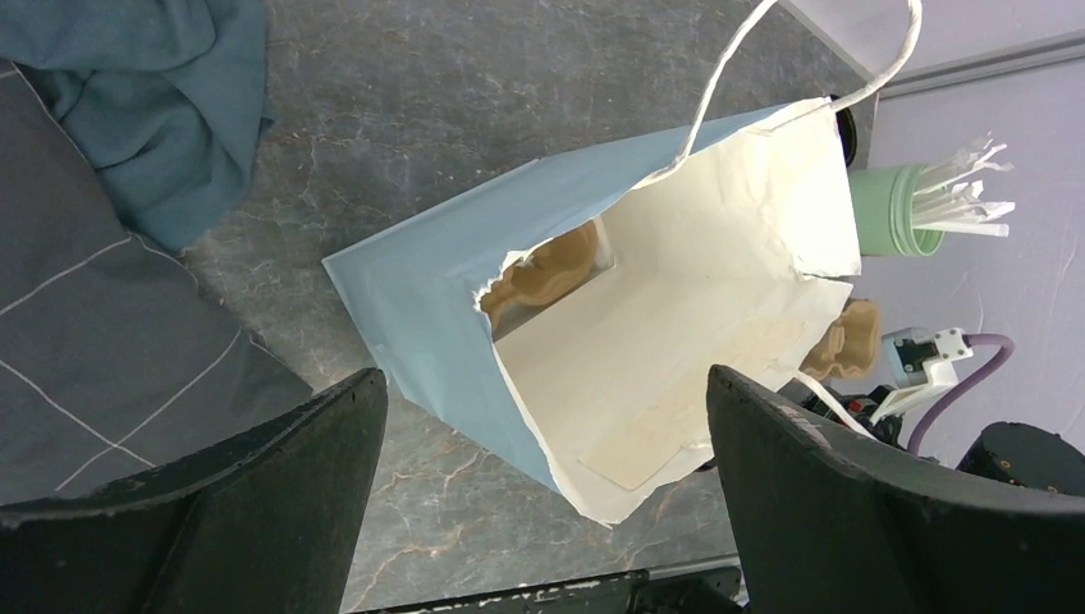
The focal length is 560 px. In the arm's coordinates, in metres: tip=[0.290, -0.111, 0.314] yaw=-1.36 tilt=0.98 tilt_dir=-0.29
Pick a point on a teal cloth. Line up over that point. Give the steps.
Teal cloth: at (141, 67)
Where the gripper would land: (302, 313)
Error right in the image ≈ -0.087 m
Error up in the image ≈ 0.139 m
Image right, in the arm's axes = (cos(yaw), sin(yaw)) = (cos(-1.36), sin(-1.36)) = (0.209, -0.978)
Image up, in the arm's axes = (-sin(yaw), cos(yaw)) = (0.978, 0.209)
Move = error right × image right + error up × image up = -0.087 × (0.209, -0.978) + 0.139 × (0.978, 0.209) = (0.118, 0.114) m
Target = tip + move = (0.290, -0.111) + (0.118, 0.114) = (0.408, 0.003) m
Distance to move = √(0.118² + 0.114²) = 0.164 m
Lined up before moving (within 0.02 m)? 0.164 ≥ 0.02, so no
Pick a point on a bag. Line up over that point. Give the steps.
Bag: at (710, 291)
Where the gripper would land: (302, 313)
Error right in the image ≈ 0.230 m
Error up in the image ≈ 0.014 m
Image right, in the arm's axes = (cos(yaw), sin(yaw)) = (cos(-1.36), sin(-1.36)) = (0.209, -0.978)
Image up, in the arm's axes = (-sin(yaw), cos(yaw)) = (0.978, 0.209)
Move = error right × image right + error up × image up = 0.230 × (0.209, -0.978) + 0.014 × (0.978, 0.209) = (0.062, -0.222) m
Target = tip + move = (0.290, -0.111) + (0.062, -0.222) = (0.352, -0.333) m
Distance to move = √(0.062² + (-0.222)²) = 0.230 m
Lined up before moving (within 0.02 m)? 0.230 ≥ 0.02, so no
